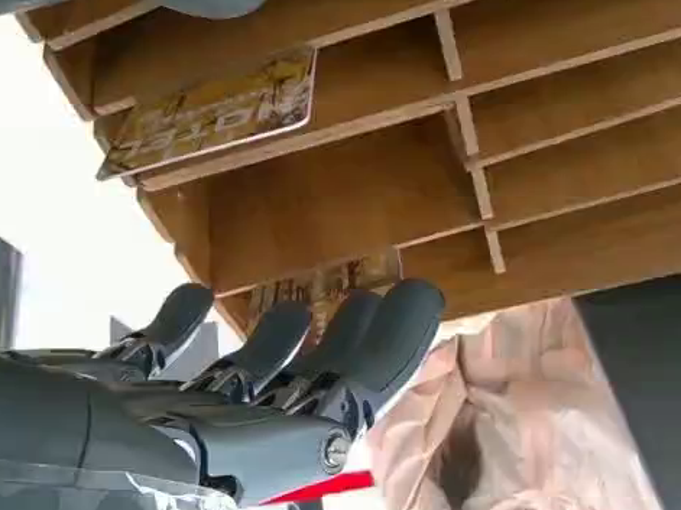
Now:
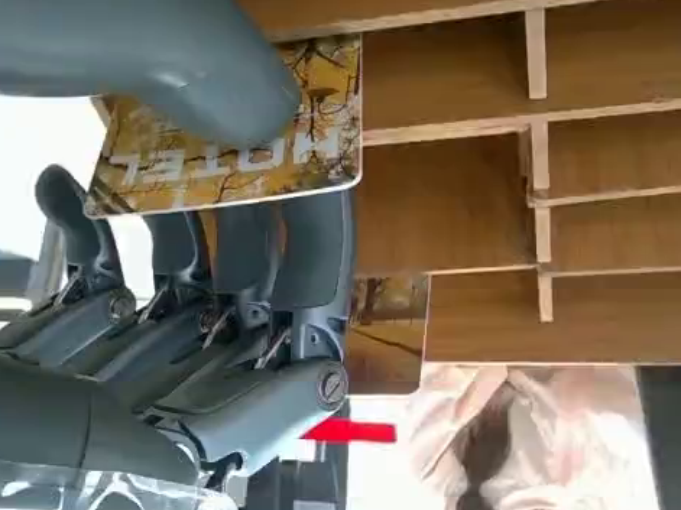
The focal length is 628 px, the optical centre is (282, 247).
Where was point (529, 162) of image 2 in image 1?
[460, 134]
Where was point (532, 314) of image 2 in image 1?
[488, 270]
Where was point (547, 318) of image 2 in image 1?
[500, 270]
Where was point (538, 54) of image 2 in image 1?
[450, 44]
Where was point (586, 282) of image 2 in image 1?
[524, 232]
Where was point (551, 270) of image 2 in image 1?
[495, 225]
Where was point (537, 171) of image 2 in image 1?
[467, 138]
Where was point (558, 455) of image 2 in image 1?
[528, 459]
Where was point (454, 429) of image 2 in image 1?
[427, 457]
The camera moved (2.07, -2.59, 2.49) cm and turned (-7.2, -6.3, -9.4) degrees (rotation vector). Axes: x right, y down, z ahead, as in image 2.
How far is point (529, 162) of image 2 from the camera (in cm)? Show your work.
Same point in image 1: (460, 134)
Lens distortion: small
With the camera's turn undone = (460, 134) rotated by (7.2, 6.3, 9.4) degrees = (568, 83)
Parallax in y = 83 - 162 = -79 px
Pixels from centre = 83 - 247 = -164 px
Depth = (focal length * move down - pixels from centre * move ahead) / parallax = (628 * (-2.59) - (-164) * 2.49) / (-79) = (-1626.52 - (-408.36)) / (-79) = -1218.16 / (-79) = 15.4 cm
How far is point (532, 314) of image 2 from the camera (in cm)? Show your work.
Same point in image 1: (488, 270)
Lens distortion: small
With the camera's turn undone = (488, 270) rotated by (7.2, 6.3, 9.4) degrees = (567, 231)
Parallax in y = 231 - 314 = -83 px
Pixels from centre = 231 - 247 = -16 px
Depth = (focal length * move down - pixels from centre * move ahead) / parallax = (628 * (-2.59) - (-16) * 2.49) / (-83) = (-1626.52 - (-39.84)) / (-83) = -1586.68 / (-83) = 19.1 cm
